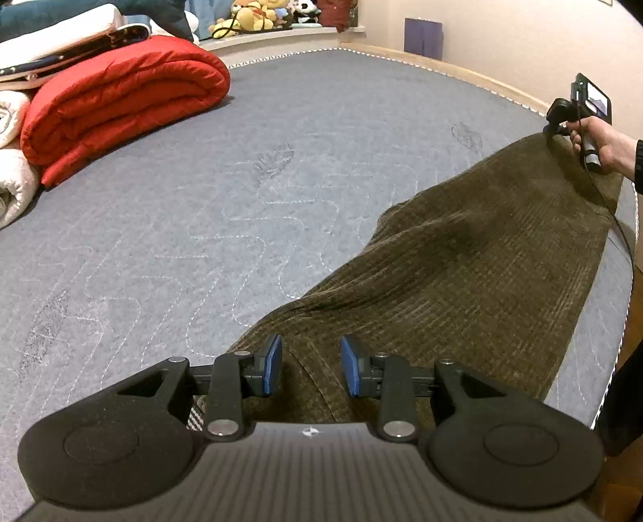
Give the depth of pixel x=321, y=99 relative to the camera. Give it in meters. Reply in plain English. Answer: Pixel x=321, y=99 lies at roughly 0.695m from the camera.
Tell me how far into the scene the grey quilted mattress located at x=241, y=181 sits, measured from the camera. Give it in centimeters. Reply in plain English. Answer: The grey quilted mattress located at x=241, y=181 lies at roughly 44.0cm from the camera.
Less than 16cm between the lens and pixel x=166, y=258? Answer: No
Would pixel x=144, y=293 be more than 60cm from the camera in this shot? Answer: No
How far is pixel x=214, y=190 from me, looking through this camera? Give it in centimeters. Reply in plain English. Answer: In this image, the depth of pixel x=214, y=190 is roughly 42.8cm.
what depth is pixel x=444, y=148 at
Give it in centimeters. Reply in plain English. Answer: The distance from the camera to pixel x=444, y=148 is 49.5cm.
